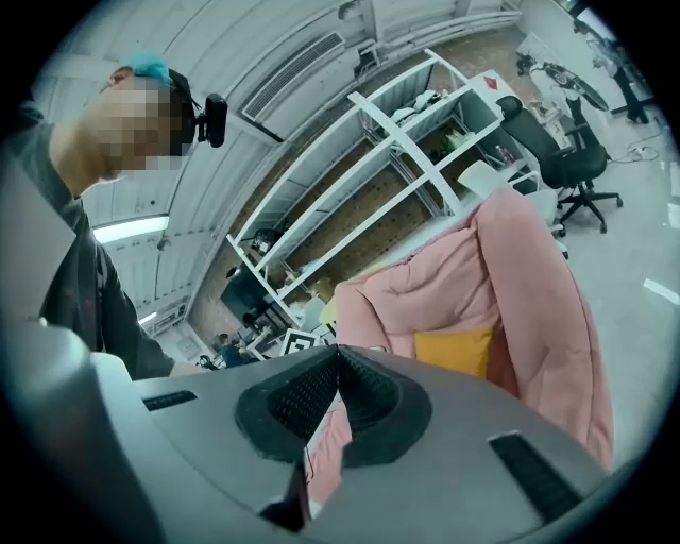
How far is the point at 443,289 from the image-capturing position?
364 millimetres

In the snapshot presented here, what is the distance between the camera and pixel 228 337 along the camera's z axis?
7.136 ft

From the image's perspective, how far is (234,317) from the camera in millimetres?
2995

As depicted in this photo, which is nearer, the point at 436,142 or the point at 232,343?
the point at 436,142

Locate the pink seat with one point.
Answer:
[531, 276]

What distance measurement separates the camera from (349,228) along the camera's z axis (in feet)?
6.38

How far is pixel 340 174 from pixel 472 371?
2.06 metres

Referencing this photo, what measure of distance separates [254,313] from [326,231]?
5.408 feet

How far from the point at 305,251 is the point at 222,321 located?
9.443 ft

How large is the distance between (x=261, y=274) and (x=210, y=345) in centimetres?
413.6

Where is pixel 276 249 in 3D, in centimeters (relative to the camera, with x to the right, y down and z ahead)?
(-64.8, -21.5, 154.6)

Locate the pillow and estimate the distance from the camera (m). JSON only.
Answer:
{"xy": [456, 351], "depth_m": 0.290}

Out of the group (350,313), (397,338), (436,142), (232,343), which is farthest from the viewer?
(232,343)

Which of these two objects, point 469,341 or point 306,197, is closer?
point 469,341

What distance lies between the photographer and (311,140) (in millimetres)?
1722

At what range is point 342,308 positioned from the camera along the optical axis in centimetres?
55.6

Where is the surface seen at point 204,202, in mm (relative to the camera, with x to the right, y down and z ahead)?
(-2047, -1023, 1873)

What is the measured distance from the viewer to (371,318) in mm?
515

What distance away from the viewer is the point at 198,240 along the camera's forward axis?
2.19m
